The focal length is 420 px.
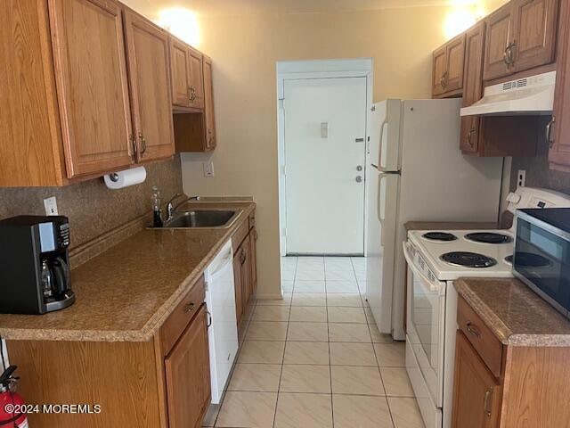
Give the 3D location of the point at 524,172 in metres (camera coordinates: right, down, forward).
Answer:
(1.42, -0.25, 2.47)

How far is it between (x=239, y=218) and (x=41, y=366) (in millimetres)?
1641

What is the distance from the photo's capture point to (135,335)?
51.8 inches

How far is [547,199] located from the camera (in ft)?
6.78

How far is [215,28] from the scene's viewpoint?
3.38m

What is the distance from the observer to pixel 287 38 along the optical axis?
337 cm

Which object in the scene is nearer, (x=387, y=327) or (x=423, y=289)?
(x=423, y=289)

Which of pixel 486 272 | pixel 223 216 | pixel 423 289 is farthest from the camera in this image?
pixel 223 216

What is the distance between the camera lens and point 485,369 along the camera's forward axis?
1486 millimetres

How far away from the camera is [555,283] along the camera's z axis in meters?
1.44

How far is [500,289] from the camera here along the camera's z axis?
165 centimetres

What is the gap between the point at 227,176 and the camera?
11.9 ft

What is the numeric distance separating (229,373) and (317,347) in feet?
2.31

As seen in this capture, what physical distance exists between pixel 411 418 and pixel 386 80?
2443 millimetres

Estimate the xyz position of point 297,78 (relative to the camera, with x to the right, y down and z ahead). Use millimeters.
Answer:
(142, -1482, 4574)

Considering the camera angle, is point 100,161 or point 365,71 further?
point 365,71

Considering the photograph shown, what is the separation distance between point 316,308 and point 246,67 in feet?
6.94

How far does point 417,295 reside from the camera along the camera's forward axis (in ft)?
7.55

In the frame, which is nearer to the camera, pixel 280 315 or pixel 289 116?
pixel 280 315

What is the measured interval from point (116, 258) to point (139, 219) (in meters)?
0.62

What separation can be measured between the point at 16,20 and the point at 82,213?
39.2 inches

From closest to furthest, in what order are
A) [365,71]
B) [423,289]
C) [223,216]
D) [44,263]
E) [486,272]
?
[44,263], [486,272], [423,289], [223,216], [365,71]

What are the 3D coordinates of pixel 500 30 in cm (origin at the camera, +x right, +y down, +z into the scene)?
(108, -92, 209)
